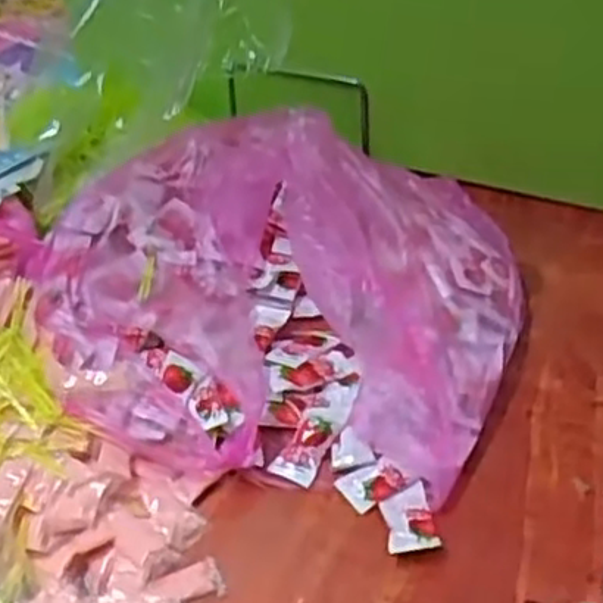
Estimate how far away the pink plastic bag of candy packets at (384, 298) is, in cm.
65.6
